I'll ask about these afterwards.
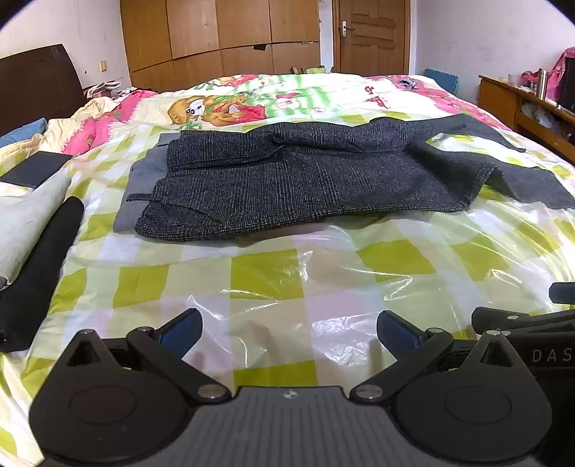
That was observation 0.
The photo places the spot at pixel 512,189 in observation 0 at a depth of 28 centimetres.
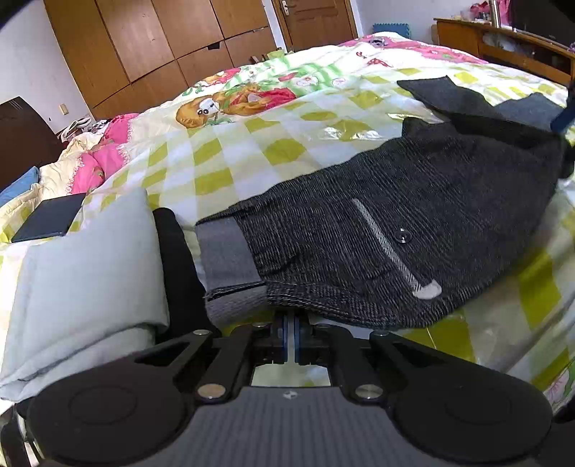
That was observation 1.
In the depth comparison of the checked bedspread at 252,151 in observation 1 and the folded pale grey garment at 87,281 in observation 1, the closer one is the folded pale grey garment.
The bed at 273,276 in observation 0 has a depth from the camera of 21 centimetres.
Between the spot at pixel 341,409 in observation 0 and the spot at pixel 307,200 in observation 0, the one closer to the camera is the spot at pixel 341,409 in observation 0.
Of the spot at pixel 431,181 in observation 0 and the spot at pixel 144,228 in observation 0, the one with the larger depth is the spot at pixel 431,181 in observation 0.
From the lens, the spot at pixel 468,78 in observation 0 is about 154 centimetres away.
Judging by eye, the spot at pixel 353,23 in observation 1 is 212 centimetres from the camera.
